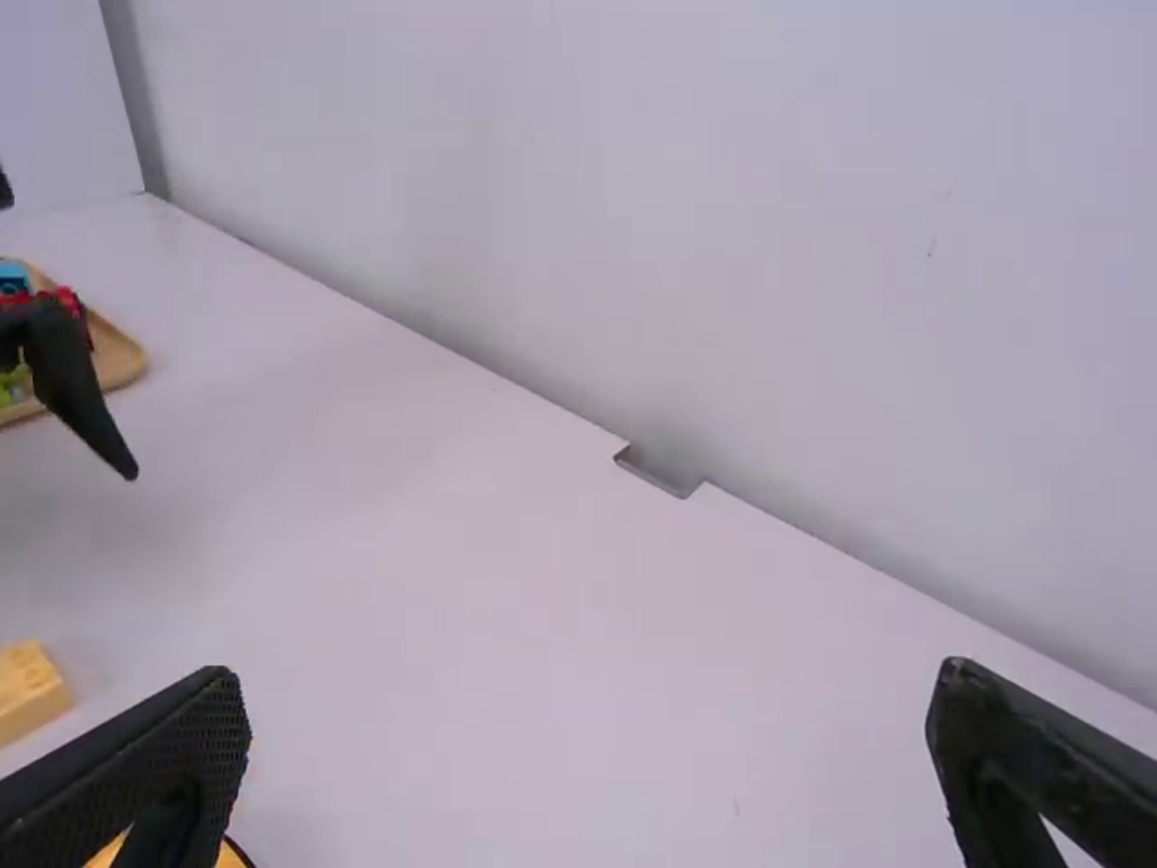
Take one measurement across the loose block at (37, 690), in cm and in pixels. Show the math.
Real size ≈ 3.8 cm
Endpoints: (37, 642), (37, 727)
Size in pixels = 727 - 642 = 85 px
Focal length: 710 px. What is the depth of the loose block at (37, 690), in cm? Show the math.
Distance from the camera = focal length * real size / size in pixels = 710 * 3.8 / 85 = 31.7 cm
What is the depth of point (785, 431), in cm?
48.8
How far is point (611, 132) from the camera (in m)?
0.475
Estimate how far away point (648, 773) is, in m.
0.331
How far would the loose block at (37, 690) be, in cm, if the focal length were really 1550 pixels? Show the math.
Distance from the camera = focal length * real size / size in pixels = 1550 * 3.8 / 85 = 69.3 cm
